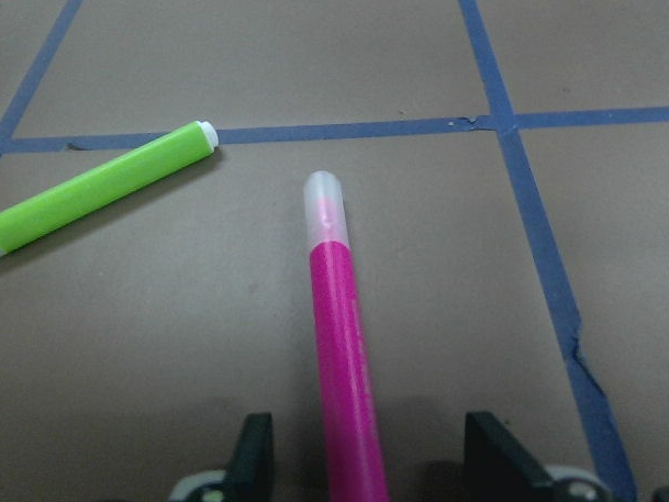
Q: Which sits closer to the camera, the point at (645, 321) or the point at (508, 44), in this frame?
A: point at (645, 321)
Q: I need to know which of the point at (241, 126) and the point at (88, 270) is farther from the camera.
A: point at (241, 126)
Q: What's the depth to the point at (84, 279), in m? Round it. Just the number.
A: 0.20
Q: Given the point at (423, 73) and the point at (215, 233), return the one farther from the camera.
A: point at (423, 73)
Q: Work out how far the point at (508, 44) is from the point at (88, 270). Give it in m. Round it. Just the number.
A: 0.23
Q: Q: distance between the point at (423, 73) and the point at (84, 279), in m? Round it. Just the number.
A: 0.19
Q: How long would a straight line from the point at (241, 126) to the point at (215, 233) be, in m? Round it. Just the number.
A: 0.06
